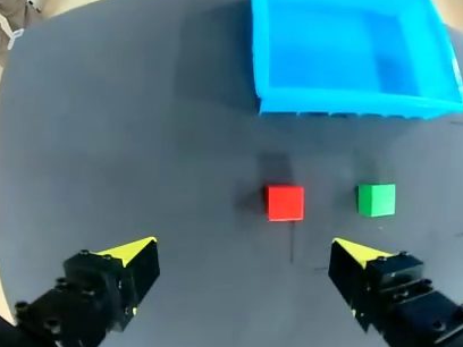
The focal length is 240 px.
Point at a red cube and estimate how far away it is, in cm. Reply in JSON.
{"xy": [284, 202], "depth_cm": 19.8}
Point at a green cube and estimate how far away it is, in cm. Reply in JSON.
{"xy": [377, 201], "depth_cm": 19.7}
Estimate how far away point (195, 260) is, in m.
0.22
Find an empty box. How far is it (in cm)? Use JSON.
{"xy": [346, 99], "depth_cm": 17.2}
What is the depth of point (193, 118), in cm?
23.4
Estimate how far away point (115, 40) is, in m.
0.24
